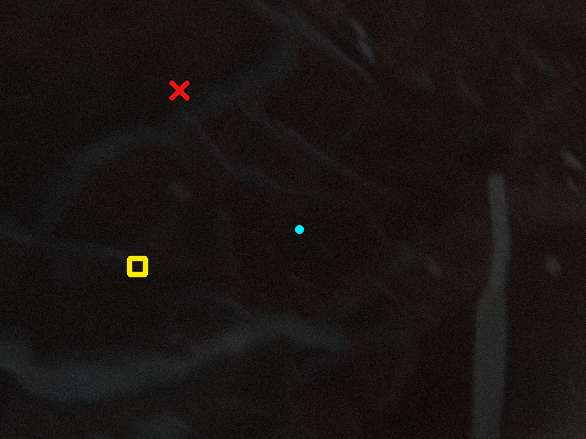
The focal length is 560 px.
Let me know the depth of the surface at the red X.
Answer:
Approximately 162 mm
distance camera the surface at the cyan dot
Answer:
Approximately 153 mm
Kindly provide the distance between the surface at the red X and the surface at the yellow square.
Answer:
Approximately 44 mm
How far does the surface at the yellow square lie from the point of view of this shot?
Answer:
Approximately 166 mm
